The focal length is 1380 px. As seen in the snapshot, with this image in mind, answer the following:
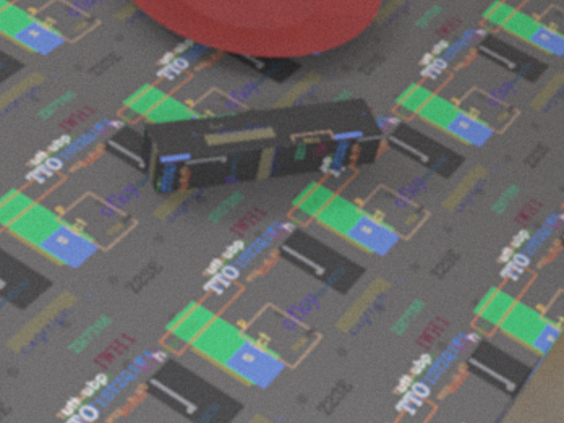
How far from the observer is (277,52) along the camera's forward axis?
47.29 inches

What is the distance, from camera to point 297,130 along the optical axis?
43.56 inches

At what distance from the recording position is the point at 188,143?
1.07 meters

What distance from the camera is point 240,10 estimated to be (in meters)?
1.25

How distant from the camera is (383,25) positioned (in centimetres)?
128.2

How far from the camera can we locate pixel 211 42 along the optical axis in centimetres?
119.4
